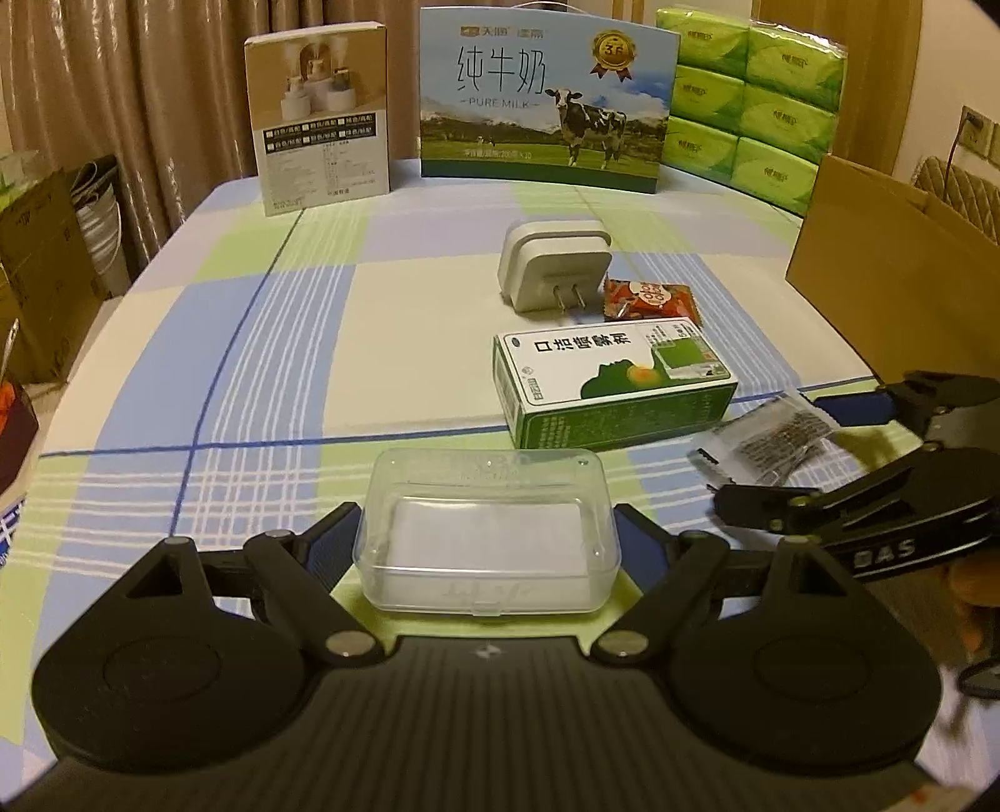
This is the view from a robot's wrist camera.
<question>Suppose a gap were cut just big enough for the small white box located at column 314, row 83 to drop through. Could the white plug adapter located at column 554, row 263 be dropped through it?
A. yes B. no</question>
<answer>A.</answer>
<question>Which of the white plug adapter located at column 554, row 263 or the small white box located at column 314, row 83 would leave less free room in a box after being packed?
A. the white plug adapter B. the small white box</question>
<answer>B.</answer>
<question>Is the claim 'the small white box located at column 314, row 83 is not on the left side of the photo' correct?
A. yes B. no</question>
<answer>B.</answer>
